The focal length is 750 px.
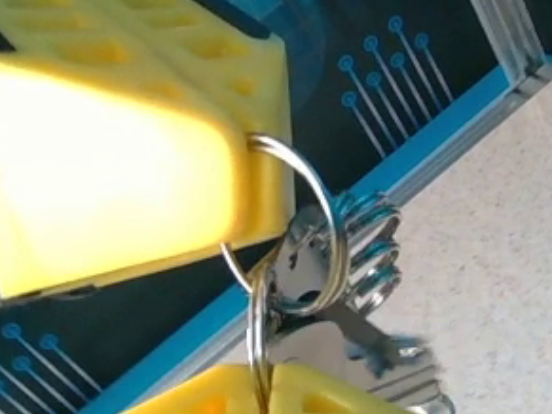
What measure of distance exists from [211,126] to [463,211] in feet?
2.312

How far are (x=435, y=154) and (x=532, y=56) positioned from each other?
17.4cm

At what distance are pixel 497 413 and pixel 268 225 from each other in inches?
21.84

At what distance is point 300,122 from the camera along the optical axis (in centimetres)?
83.7

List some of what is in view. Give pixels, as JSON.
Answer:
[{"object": "keyring", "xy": [329, 236]}]

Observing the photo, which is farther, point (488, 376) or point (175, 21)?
point (488, 376)

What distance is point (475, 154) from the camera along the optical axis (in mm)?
812

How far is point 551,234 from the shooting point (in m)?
0.688

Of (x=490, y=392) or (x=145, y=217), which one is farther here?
(x=490, y=392)

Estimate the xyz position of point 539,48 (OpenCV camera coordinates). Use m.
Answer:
(0.316, -0.190, 0.883)

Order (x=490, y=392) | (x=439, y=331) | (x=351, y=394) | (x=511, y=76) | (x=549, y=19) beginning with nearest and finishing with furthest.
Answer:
1. (x=351, y=394)
2. (x=490, y=392)
3. (x=439, y=331)
4. (x=549, y=19)
5. (x=511, y=76)

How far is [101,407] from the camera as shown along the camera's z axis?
862mm

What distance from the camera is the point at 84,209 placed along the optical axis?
9.4 centimetres

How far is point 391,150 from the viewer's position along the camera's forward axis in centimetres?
90.6

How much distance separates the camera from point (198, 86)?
0.096 m

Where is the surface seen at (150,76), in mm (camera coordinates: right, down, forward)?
(-16, -17, 95)

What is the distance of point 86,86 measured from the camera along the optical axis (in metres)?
0.090
